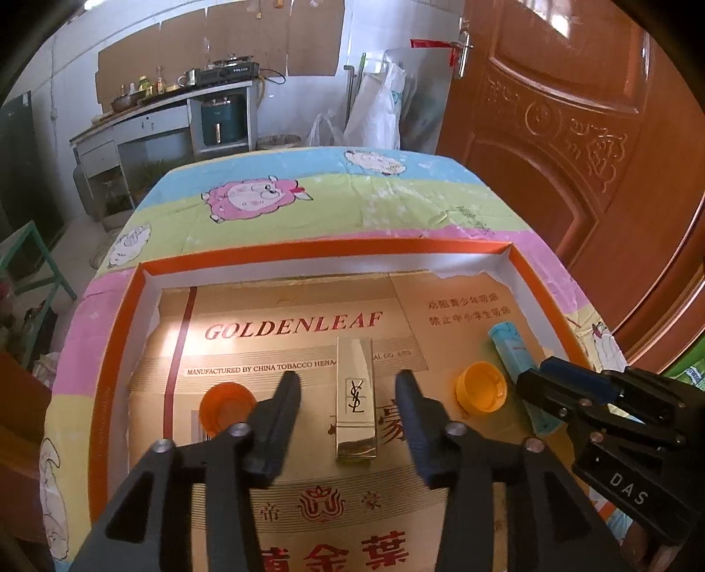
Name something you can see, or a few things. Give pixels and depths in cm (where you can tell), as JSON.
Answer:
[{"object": "gold lipstick case", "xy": [355, 396], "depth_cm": 11.8}, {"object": "shallow orange-rimmed box lid", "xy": [106, 352]}, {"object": "teal lighter", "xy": [516, 352], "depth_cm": 14.8}, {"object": "yellow-orange cap", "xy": [480, 387], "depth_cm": 13.6}, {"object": "orange bottle cap", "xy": [227, 407], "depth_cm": 11.5}]

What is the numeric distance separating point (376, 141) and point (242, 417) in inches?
51.60

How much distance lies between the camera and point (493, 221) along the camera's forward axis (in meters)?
0.294

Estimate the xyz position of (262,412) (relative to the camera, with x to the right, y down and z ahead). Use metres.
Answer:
(-0.031, 0.038, 0.088)

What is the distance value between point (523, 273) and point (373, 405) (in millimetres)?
168

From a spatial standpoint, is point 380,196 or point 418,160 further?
point 418,160

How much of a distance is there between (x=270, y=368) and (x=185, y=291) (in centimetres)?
9.4

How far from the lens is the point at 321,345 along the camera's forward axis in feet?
0.512

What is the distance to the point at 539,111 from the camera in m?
0.388

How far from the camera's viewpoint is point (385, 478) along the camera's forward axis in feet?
0.366

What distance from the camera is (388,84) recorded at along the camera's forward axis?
89.2cm

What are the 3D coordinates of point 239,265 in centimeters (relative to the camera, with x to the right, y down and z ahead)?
(-7.5, -2.8, 17.2)

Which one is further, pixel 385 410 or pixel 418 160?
pixel 418 160

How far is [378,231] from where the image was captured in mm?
244

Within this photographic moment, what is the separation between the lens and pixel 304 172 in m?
0.322

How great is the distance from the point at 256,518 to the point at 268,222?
237 millimetres

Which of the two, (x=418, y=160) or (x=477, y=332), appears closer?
(x=477, y=332)

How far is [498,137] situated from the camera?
0.549 m
